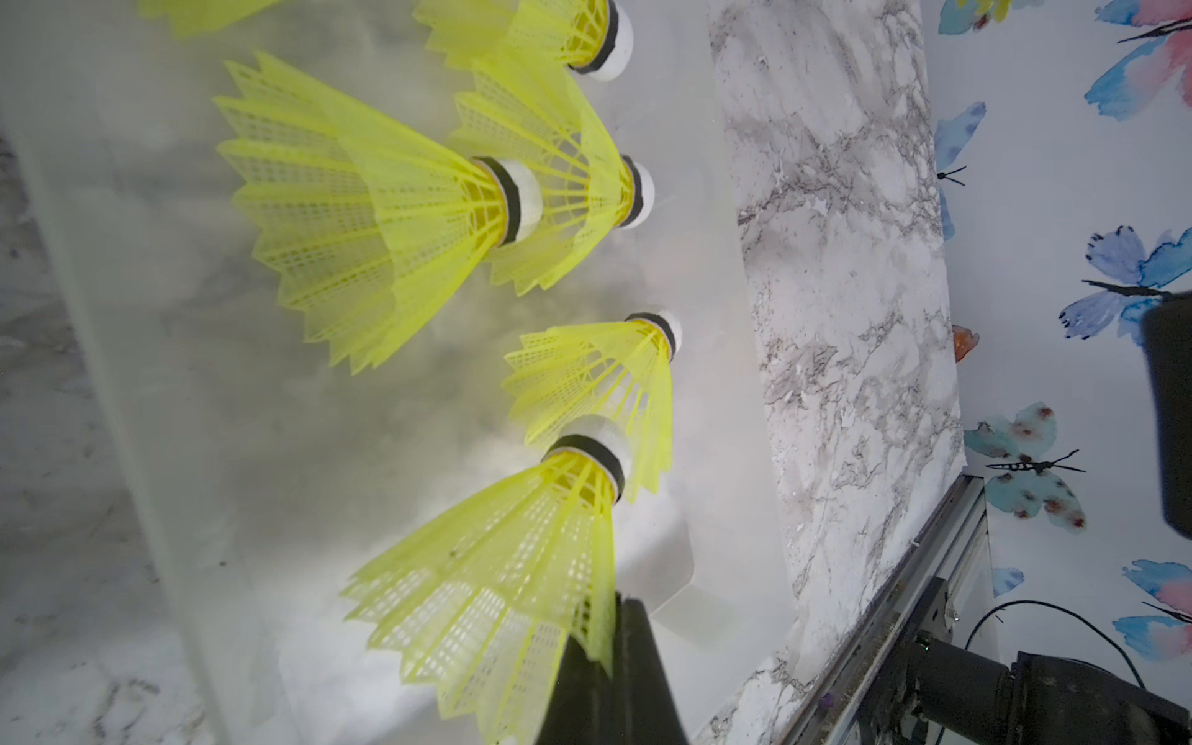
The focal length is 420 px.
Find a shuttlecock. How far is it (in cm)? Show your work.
Position in the image: (573, 32)
Edges: (428, 40), (633, 40)
Span in pixels = 633 − 428 = 205 px
True span ≈ 7.2 cm
Depth = focal length × true span ÷ span in pixels = 420 × 7.2 ÷ 205 = 14.8 cm
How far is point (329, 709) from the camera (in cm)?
12.5
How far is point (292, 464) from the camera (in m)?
0.120
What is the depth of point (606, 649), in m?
0.074
